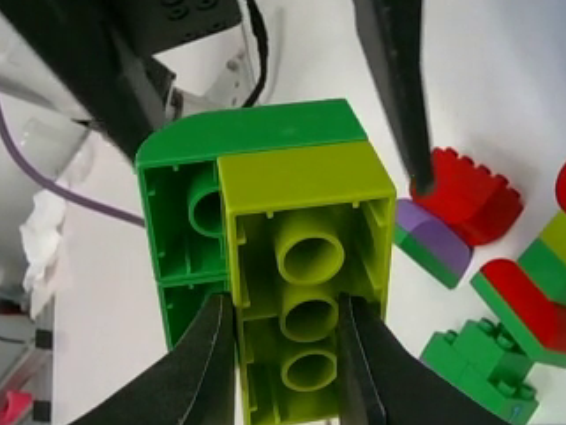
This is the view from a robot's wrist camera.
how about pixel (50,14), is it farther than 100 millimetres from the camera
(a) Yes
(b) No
a
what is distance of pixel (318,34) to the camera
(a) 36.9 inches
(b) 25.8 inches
b
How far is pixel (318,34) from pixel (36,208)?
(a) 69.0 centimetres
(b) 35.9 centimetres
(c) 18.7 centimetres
a
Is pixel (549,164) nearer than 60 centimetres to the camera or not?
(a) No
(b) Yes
b
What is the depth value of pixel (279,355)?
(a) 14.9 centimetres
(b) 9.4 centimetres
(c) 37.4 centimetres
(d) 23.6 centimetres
a
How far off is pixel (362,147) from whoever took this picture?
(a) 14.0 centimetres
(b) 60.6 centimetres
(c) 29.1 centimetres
a
